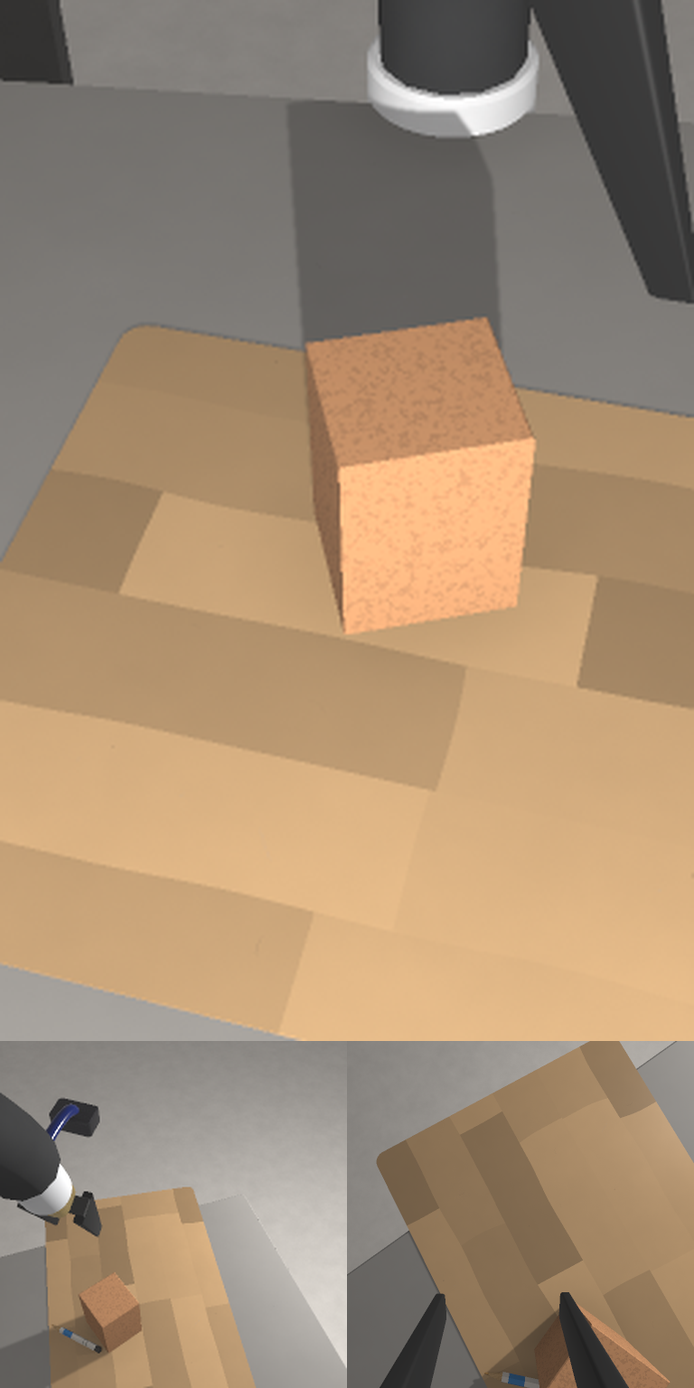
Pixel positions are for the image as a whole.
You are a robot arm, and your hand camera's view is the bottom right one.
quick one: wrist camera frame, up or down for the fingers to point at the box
Down

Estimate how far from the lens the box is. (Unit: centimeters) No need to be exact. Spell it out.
Twenty-one centimetres

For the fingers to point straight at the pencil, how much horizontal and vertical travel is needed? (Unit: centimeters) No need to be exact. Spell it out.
One centimetre right and fifteen centimetres down

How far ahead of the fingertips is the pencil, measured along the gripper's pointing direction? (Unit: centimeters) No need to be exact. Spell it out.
Nine centimetres

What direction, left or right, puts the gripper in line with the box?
Right

